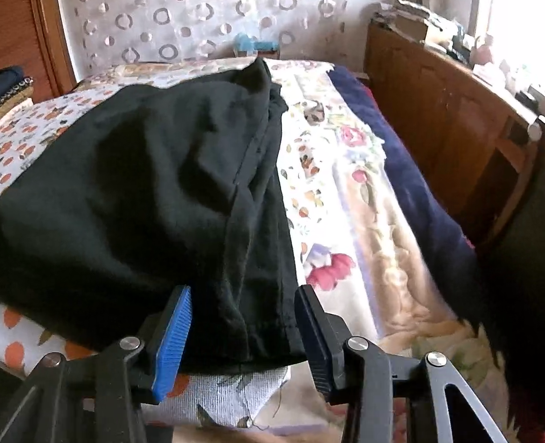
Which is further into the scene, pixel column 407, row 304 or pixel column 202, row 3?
pixel column 202, row 3

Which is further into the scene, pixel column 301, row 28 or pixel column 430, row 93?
pixel column 301, row 28

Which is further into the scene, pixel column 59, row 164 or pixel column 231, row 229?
pixel column 59, row 164

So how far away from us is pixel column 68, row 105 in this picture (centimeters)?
38.5 cm

